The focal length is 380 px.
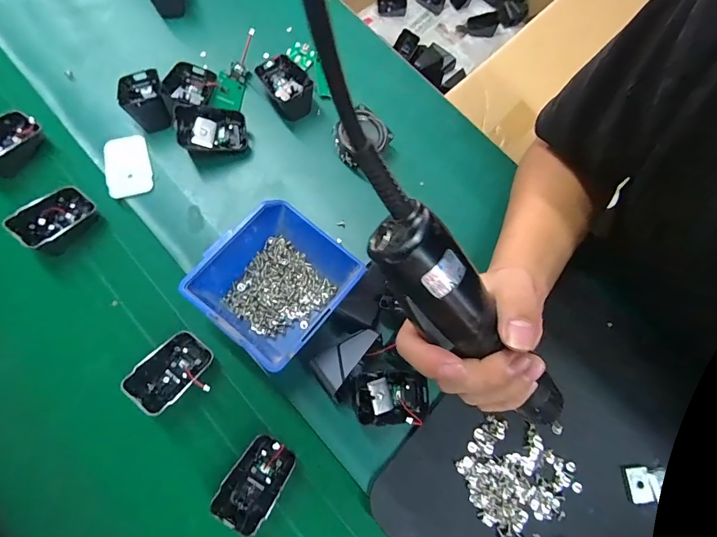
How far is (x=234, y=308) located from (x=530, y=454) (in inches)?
11.93

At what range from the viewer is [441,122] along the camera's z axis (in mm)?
440

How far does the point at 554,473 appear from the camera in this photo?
343mm

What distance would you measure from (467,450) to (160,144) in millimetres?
439

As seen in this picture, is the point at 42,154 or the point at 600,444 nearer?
the point at 600,444

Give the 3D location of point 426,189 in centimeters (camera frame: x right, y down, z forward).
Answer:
(7.4, -8.7, 41.9)

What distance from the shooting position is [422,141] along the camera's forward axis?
0.433 meters

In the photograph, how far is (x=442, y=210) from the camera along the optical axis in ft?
1.351

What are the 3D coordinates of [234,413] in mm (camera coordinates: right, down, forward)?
(-118, 137, 365)

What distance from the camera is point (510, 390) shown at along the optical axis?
0.217m

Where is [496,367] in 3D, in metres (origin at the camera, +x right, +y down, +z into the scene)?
(0.075, 0.054, 0.210)

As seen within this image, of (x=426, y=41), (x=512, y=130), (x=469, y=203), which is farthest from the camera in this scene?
(x=426, y=41)

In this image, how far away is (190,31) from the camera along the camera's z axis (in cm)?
46.4

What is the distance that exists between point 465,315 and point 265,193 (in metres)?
0.280

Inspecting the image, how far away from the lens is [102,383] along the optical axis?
399 millimetres

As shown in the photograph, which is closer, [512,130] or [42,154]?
[42,154]

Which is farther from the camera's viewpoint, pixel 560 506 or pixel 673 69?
pixel 560 506

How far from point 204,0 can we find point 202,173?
9.46 inches

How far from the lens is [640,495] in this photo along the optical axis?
1.109 feet

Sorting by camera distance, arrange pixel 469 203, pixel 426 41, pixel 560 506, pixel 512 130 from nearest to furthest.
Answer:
pixel 560 506 → pixel 469 203 → pixel 512 130 → pixel 426 41

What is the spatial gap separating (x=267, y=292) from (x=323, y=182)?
0.134 meters

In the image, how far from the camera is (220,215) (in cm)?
40.2

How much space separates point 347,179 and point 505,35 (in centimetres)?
76.3
